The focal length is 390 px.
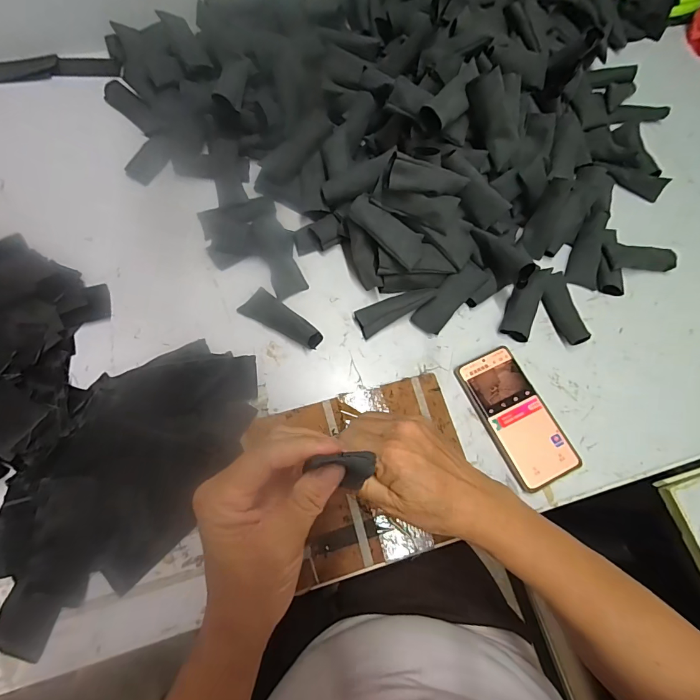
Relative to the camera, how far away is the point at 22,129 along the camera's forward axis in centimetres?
57.9

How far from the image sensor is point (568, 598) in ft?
0.830

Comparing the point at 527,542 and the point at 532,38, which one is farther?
the point at 532,38

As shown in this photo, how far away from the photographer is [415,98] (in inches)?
17.25

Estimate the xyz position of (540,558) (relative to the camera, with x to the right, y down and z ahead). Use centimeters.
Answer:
(12.6, 13.8, 25.5)

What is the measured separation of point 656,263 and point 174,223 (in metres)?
0.662

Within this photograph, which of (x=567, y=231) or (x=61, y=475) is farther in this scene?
(x=567, y=231)

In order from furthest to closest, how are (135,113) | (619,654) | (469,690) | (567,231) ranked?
(135,113) > (567,231) > (469,690) > (619,654)

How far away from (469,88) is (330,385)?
1.239ft

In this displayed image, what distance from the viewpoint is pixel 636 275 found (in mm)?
539

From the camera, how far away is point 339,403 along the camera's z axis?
1.467 ft

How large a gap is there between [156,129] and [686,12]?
0.993 metres

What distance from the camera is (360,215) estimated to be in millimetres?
453

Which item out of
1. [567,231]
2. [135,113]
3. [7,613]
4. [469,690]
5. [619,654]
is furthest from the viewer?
[135,113]

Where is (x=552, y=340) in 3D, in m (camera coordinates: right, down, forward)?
(0.264, -0.013, 0.504)

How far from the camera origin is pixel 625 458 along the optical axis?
0.453 meters

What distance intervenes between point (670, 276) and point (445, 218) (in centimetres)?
33.8

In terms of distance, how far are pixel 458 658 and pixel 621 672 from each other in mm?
144

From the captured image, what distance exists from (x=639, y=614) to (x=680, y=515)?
0.838ft

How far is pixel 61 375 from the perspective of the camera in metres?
0.436

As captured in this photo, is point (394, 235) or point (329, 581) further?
point (394, 235)

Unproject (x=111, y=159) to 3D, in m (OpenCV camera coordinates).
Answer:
(-0.347, -0.277, 0.564)

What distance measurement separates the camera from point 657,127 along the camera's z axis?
0.656m
